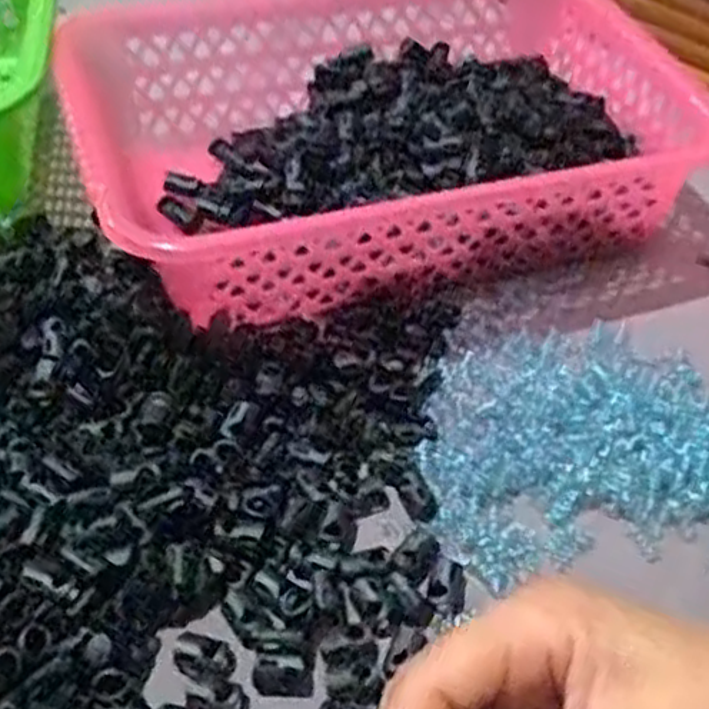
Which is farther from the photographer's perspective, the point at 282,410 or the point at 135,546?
the point at 282,410

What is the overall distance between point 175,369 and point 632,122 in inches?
11.38

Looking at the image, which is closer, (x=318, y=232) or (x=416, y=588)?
(x=416, y=588)

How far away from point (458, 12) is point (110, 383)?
329 mm

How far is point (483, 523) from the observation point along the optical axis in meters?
0.40

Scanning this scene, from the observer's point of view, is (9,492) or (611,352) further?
(611,352)

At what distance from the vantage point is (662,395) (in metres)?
0.45

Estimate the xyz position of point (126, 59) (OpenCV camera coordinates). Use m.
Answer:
(-0.126, -0.162, 0.565)

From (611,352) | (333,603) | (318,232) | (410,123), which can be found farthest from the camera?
(410,123)

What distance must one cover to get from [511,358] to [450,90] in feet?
0.56

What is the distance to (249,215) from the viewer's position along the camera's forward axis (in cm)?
52.7

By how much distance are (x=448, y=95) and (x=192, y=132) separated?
0.15 metres

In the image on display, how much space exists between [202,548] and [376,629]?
7.5 cm

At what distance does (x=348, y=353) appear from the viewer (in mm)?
456

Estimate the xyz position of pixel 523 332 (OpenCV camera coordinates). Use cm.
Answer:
(8.3, -1.1, 48.6)

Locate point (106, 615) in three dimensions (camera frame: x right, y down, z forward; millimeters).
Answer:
(-91, 95, 358)

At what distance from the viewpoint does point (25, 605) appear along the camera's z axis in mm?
354

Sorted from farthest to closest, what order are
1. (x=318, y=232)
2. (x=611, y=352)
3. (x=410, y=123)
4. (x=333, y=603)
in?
(x=410, y=123) → (x=611, y=352) → (x=318, y=232) → (x=333, y=603)

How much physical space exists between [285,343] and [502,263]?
0.12m

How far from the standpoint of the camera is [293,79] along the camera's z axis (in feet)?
1.97

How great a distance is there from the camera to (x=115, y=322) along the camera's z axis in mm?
455

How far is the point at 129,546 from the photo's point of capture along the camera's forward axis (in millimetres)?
379

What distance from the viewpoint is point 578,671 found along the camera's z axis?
252mm
